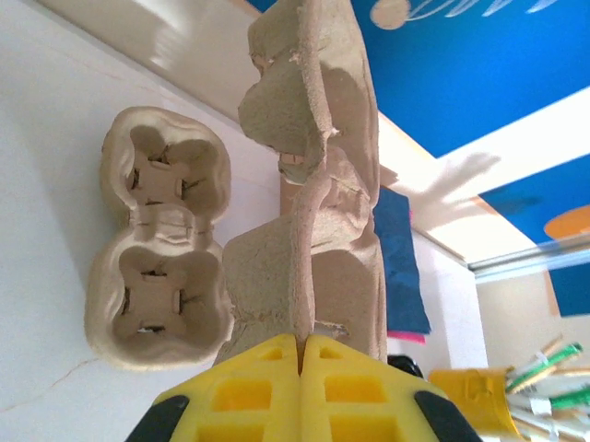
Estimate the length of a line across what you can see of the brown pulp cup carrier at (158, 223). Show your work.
True size ≈ 20.7 cm
Edge pixels: (158, 109), (158, 368)
Apparent size = 368 − 109 = 259 px
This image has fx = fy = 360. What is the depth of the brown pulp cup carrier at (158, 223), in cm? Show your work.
Depth = focal length × true size / apparent size = 360 × 20.7 / 259 = 28.8 cm
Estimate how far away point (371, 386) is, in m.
0.070
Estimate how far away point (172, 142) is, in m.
0.330
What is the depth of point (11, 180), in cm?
28.4
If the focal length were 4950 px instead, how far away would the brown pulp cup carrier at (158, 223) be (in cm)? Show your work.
Depth = focal length × true size / apparent size = 4950 × 20.7 / 259 = 395.6 cm
